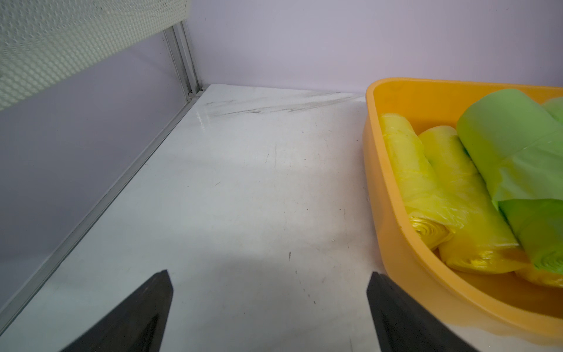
If we only count the gripper's forward direction, how far is the yellow roll @ [483, 250] from the fingertips?
[1] 13 millimetres [2] 21 millimetres [3] 34 millimetres [4] 8 millimetres
[3]
Tell me whether the jaws would still fall short of the green roll @ [511, 135] once pushed 150 millimetres along their axis.
[1] Yes [2] No
[2]
Looking at this frame, should the TCP go left to align with the green roll @ [511, 135]?
[1] Yes [2] No
[2]
How far do the fingertips need to slide left or right to match up with the yellow roll @ [483, 250]?
[1] 138 millimetres left [2] 138 millimetres right
[2]
What vertical correction in the tool frame aligns the tool tip with the green roll @ [511, 135]?
[1] 47 millimetres down [2] 47 millimetres up
[2]
